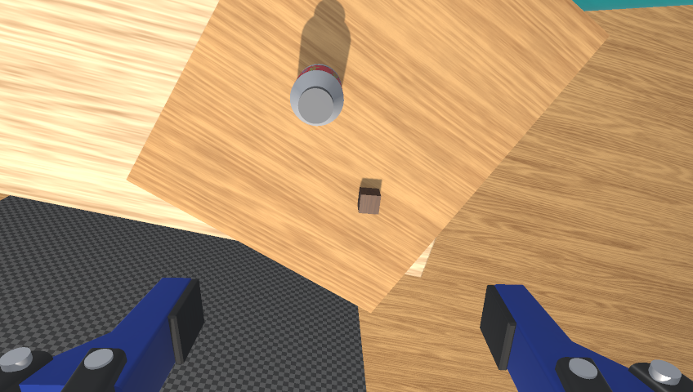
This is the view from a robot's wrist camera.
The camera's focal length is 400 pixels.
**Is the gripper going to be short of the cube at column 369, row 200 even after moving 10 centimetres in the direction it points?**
yep

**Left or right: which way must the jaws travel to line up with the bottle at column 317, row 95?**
left

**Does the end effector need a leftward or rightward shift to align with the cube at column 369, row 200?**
right

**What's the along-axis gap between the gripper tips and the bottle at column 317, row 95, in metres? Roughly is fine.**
0.26 metres

